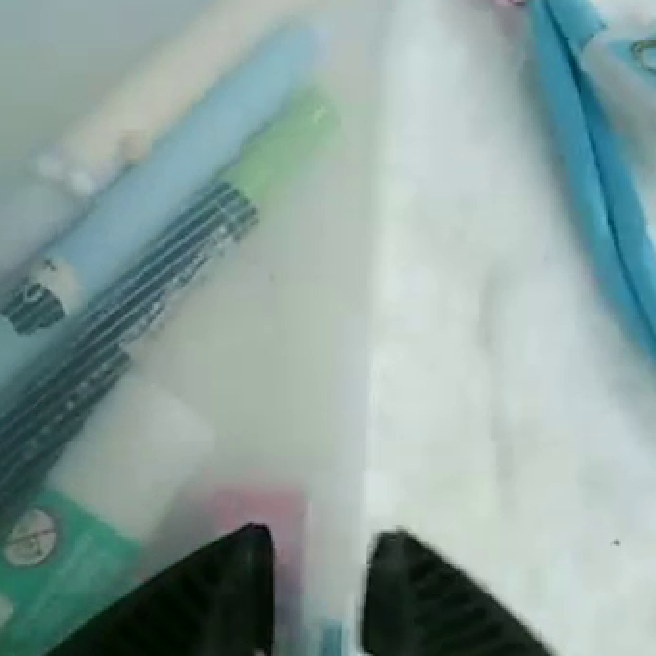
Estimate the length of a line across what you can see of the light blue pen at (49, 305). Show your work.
True span ~ 1.2 cm
Edge pixels: (23, 278), (70, 326)
Span in the image = sqrt((70 - 23)**2 + (326 - 278)**2) = 67 px
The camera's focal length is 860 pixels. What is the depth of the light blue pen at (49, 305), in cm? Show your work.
Depth = focal length * true span / span in the image = 860 * 1.2 / 67 = 15.4 cm
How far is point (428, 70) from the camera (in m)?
0.175
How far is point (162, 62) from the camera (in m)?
0.171
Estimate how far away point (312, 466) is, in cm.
15.9
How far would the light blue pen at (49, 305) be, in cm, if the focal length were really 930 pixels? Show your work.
Depth = focal length * true span / span in the image = 930 * 1.2 / 67 = 16.7 cm
